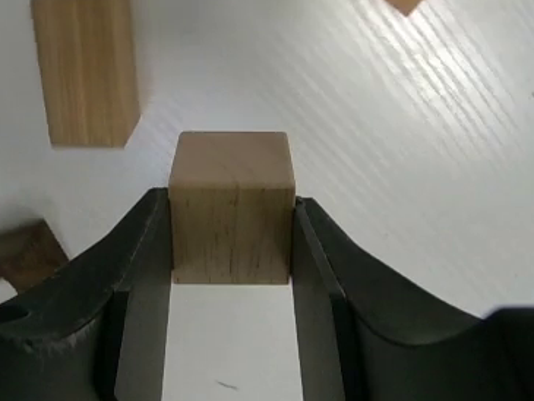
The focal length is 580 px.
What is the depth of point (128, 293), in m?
0.082
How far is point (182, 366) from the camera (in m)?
0.305
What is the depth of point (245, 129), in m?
0.249
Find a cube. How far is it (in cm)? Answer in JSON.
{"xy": [230, 179], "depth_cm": 13.3}
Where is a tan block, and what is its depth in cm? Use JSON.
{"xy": [87, 65], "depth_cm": 21.1}
